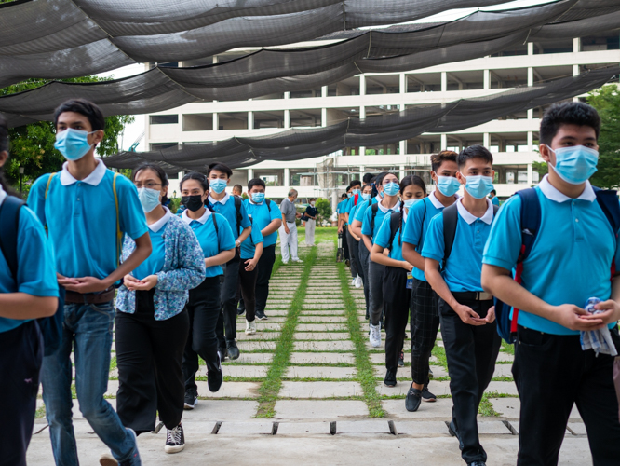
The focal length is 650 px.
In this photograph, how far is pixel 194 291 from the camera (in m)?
5.13

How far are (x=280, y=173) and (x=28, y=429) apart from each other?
55195mm

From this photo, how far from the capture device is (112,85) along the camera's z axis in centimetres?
833

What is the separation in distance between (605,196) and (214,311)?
3.31 meters

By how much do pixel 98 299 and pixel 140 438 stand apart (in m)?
1.59

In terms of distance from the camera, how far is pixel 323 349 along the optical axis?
23.7ft

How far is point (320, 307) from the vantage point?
10375 mm

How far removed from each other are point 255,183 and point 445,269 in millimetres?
5357

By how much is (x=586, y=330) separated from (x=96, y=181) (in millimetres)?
2408

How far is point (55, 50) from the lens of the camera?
6.61m

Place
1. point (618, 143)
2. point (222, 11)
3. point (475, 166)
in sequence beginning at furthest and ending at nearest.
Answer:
point (618, 143)
point (222, 11)
point (475, 166)

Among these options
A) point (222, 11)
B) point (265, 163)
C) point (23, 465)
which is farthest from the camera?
point (265, 163)

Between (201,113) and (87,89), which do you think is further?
(201,113)

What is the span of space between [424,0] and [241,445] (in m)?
4.59

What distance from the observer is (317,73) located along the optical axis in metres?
8.75

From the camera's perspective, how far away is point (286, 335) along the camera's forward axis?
315 inches

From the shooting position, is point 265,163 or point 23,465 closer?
point 23,465

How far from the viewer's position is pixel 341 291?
483 inches

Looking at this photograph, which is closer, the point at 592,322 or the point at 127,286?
the point at 592,322

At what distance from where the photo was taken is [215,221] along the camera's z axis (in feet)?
18.1

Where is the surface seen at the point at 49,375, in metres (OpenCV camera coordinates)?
(-1.28, 0.70, 3.20)

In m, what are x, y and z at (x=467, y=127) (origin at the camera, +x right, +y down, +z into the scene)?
(3.55, -2.38, 14.66)

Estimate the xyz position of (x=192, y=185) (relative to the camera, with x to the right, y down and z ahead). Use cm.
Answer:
(-97, -39, 537)
